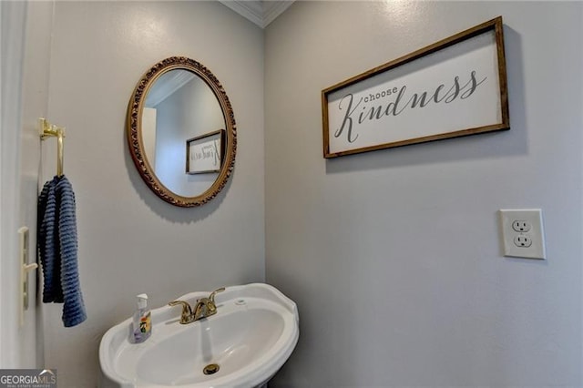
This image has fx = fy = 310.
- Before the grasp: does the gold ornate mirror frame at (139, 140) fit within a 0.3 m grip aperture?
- No.
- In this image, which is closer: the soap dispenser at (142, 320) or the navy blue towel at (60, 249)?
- The navy blue towel.
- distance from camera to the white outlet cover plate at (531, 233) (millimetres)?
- 726 mm.
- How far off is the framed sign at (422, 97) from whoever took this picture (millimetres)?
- 889 mm.
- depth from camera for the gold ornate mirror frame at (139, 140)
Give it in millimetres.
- 991 mm.
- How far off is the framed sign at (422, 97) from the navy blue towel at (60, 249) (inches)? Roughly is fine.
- 39 in.
